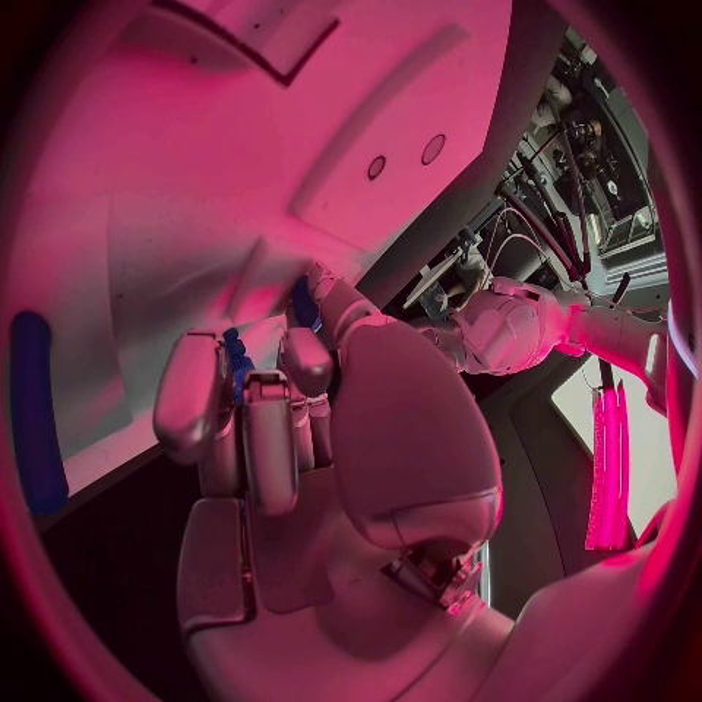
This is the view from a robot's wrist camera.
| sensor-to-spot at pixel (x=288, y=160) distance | 63 mm |
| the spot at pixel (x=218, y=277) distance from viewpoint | 83 mm |
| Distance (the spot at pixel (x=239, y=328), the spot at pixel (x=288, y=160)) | 99 mm |
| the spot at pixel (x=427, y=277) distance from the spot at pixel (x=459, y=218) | 1096 mm |
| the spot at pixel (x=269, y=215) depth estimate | 79 mm |
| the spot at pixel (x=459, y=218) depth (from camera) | 363 mm |
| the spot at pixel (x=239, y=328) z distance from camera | 130 mm |
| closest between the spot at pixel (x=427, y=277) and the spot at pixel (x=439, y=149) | the spot at pixel (x=439, y=149) |
